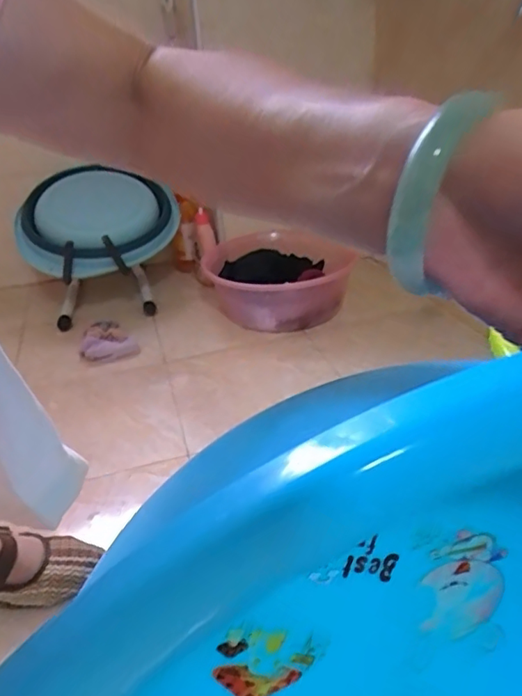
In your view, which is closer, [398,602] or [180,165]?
[180,165]

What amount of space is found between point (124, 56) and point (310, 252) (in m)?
0.969

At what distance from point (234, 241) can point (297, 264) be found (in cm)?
20.5

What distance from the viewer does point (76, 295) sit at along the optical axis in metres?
1.363

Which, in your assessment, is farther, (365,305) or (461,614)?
(365,305)

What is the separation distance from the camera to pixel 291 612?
0.338 metres

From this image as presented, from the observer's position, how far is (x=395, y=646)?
14.52 inches

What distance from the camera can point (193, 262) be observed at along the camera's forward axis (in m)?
1.407

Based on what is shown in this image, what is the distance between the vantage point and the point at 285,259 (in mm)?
1217

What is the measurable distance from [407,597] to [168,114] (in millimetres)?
331

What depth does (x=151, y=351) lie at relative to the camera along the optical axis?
1.108 m

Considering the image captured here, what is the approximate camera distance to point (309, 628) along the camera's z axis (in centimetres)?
34.5

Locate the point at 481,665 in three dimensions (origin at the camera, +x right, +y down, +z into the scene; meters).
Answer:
(0.156, 0.225, 0.385)

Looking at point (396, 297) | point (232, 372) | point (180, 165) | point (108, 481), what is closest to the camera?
point (180, 165)

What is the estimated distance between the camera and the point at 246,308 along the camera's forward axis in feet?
3.567

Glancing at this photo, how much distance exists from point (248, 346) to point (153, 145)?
0.813 metres

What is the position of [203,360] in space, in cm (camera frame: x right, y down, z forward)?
(-11.5, 2.4, 108.5)

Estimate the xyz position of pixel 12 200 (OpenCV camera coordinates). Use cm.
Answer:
(-61.9, -36.7, 135.6)

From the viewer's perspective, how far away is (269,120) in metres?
0.234

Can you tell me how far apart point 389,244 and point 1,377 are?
0.283 metres

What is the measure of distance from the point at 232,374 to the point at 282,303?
17.8 cm

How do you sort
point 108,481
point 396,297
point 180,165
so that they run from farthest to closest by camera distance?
point 396,297
point 108,481
point 180,165

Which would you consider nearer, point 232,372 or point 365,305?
point 232,372
